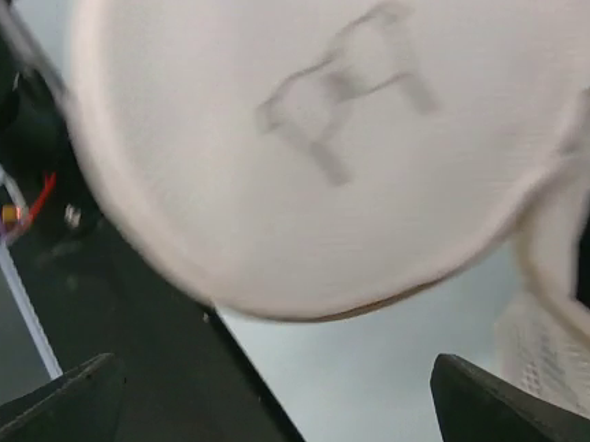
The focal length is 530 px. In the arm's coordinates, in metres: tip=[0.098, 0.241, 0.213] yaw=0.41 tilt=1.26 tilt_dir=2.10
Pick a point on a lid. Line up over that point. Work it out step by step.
Lid: pixel (310, 143)
Where the gripper would land: (384, 432)
Error right in the picture ≈ 0.011 m, ignoring height (the point only appears left of the landing spot because of the viewpoint)
Error up in the picture ≈ 0.074 m
Picture right, in the arm's axes = (cos(yaw), sin(yaw)) = (cos(0.41), sin(0.41)) = (0.917, 0.399)
Picture up, in the arm's axes = (-sin(yaw), cos(yaw)) = (-0.399, 0.917)
Move = error right · picture right + error up · picture up = 0.011 · (0.917, 0.399) + 0.074 · (-0.399, 0.917) = (-0.019, 0.072) m
Target = tip + move = (0.098, 0.241) + (-0.019, 0.072) = (0.079, 0.313) m
Length of the move = √((-0.019)² + 0.072²) = 0.074 m
Already lined up (within 0.02 m)? 0.074 ≥ 0.02, so no
